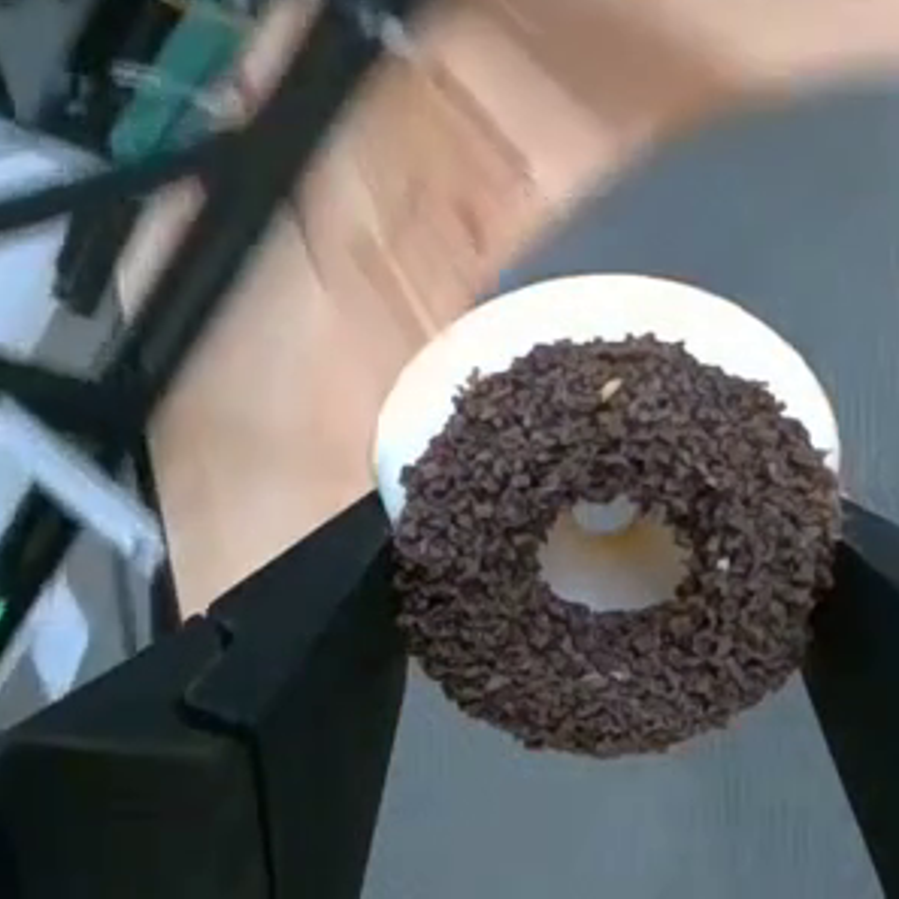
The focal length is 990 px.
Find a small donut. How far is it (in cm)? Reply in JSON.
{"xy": [603, 419], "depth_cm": 8.6}
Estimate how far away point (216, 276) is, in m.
0.61
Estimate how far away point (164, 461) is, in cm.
61.3
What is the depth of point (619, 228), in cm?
36.7
